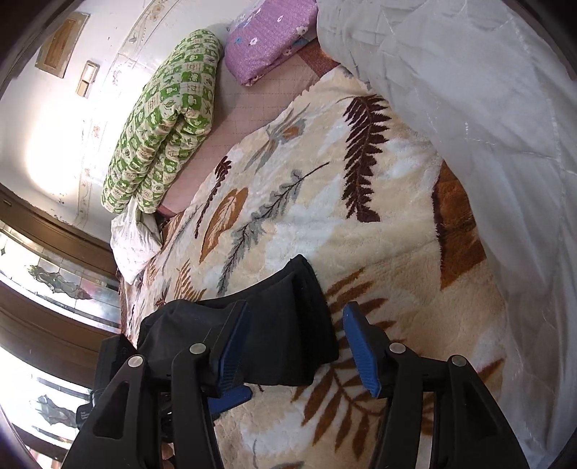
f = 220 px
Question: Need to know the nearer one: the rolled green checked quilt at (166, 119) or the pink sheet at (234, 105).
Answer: The rolled green checked quilt, I think.

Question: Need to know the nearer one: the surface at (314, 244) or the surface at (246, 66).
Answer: The surface at (314, 244), I think.

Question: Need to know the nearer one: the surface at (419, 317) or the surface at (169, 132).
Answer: The surface at (419, 317), I think.

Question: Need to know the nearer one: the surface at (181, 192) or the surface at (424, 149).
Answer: The surface at (424, 149), I think.

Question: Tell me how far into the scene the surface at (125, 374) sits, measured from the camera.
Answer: Looks like 5.5 cm.

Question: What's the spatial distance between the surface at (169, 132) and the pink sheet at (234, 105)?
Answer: roughly 16.1 cm

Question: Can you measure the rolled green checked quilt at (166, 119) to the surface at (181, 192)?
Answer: Straight line: 31.8 cm.

